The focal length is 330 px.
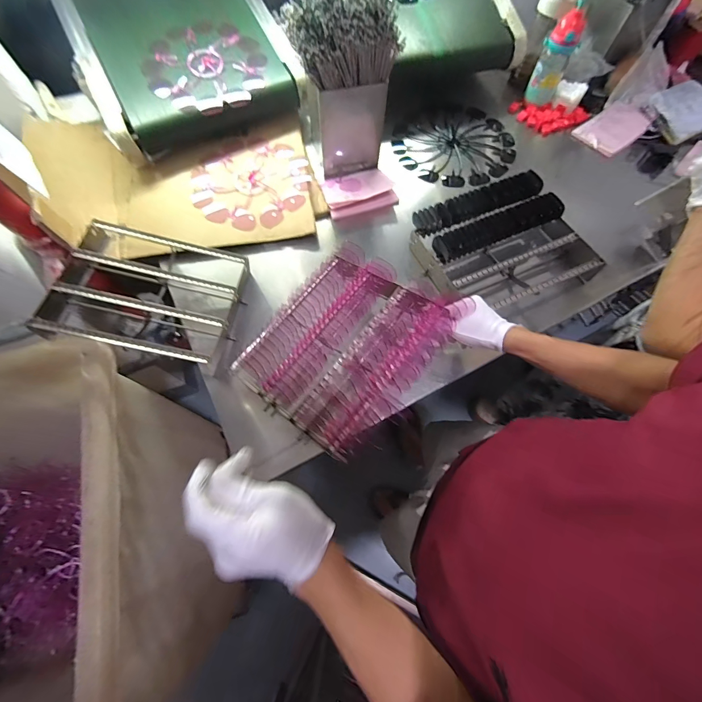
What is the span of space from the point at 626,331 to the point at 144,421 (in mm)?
1030

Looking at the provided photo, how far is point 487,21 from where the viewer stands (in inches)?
35.64

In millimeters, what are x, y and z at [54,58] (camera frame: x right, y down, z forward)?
(-741, -731, 827)

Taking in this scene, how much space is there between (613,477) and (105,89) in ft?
3.78

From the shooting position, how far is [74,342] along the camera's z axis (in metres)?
0.61

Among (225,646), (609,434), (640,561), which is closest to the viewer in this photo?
(640,561)

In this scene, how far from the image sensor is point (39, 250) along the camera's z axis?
2.181 feet

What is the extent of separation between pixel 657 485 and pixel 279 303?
2.175 ft

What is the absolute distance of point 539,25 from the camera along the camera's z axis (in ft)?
3.42

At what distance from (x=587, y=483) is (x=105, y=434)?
67.1cm

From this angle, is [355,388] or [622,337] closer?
[355,388]

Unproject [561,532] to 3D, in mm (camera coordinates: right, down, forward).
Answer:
(164, 141, 257)

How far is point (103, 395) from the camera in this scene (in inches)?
22.73

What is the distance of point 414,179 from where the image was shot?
2.855 feet

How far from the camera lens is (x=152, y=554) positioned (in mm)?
653

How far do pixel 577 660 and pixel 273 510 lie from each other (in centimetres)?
21.8

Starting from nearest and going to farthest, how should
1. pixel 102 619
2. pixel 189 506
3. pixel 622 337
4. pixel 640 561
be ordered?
pixel 640 561
pixel 189 506
pixel 102 619
pixel 622 337

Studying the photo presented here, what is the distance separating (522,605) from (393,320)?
1.362 ft

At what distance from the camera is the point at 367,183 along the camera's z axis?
800 mm

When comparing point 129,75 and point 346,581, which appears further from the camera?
point 129,75

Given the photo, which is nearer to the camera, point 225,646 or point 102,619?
point 102,619

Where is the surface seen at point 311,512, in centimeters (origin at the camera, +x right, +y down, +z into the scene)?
(-3.7, 14.9, 30.6)

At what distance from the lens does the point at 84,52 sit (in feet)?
2.53
